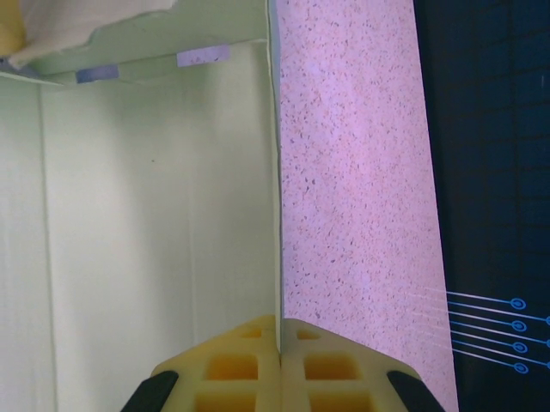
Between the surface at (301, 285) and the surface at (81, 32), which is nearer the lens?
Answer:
The surface at (81, 32).
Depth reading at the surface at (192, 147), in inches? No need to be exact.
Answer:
7 inches.
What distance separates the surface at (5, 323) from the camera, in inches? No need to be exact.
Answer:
5 inches.
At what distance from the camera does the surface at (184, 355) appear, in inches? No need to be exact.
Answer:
3 inches.
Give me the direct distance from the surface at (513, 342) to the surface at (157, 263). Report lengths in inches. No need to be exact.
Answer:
22 inches.
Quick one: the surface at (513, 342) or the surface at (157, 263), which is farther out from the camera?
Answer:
The surface at (513, 342).
